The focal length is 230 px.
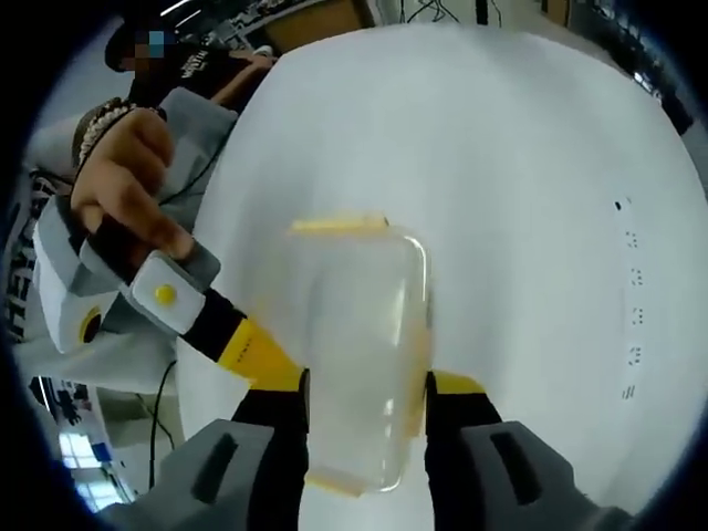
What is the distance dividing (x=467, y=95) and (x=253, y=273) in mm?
344

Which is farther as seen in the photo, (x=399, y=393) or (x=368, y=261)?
(x=368, y=261)

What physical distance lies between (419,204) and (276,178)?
0.181 m

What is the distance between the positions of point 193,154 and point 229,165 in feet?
0.370

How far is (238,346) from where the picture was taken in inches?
3.69

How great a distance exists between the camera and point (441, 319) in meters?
0.181

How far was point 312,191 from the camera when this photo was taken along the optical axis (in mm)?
244

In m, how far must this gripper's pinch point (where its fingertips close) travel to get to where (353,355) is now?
0.073

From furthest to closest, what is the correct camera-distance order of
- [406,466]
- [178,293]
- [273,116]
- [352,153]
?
[273,116] → [352,153] → [406,466] → [178,293]

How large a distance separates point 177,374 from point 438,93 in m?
0.558

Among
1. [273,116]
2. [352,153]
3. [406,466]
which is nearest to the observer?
[406,466]

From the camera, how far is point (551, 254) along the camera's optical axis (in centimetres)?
16.0

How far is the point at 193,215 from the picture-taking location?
32.2cm

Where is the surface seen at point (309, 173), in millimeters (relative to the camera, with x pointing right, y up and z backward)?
(-63, 112, -252)

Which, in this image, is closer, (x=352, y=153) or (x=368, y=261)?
(x=368, y=261)

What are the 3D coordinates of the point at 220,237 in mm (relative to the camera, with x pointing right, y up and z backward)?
(-194, 43, -274)

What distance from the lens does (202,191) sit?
0.333 meters

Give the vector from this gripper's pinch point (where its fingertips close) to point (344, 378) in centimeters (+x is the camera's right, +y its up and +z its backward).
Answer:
(-2.8, -4.2, -6.4)

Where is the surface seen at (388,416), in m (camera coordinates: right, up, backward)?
(0.022, -0.128, -0.174)

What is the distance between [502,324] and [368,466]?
0.590ft

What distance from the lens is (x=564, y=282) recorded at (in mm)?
152

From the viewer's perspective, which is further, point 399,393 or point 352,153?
point 352,153

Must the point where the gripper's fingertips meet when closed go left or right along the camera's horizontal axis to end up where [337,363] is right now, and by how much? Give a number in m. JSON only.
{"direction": "left", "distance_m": 0.034}

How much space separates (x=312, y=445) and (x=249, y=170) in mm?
354

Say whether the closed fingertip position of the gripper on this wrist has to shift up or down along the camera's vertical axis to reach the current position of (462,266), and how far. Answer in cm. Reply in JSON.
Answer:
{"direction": "up", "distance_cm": 5.8}

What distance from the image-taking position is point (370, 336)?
194 millimetres

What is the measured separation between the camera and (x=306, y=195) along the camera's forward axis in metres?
0.245
